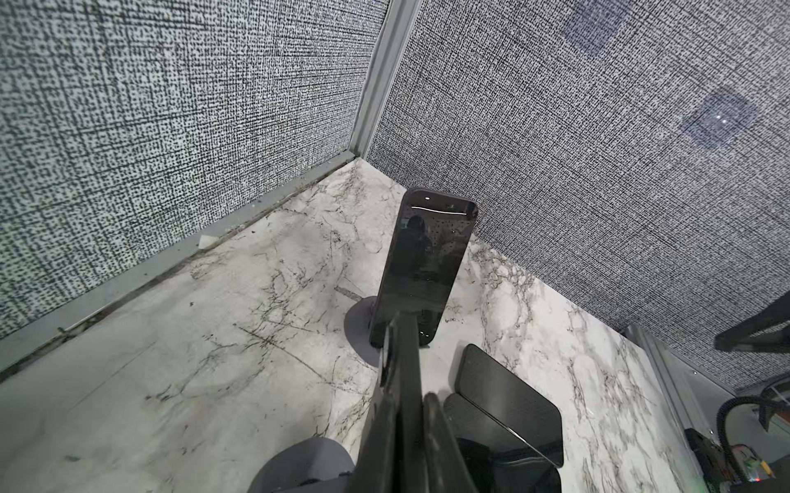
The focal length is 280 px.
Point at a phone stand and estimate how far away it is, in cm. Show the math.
Location: (360, 312)
Edges: (359, 300), (362, 359)
Span in pixels = √((362 - 359)² + (359 - 300)²) = 59 px
Actual span ≈ 6.5 cm
Depth = focal length · actual span / span in pixels = 280 · 6.5 / 59 = 30.8 cm
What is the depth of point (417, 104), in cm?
54.3
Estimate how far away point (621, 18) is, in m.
0.395
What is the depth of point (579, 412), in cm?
38.0
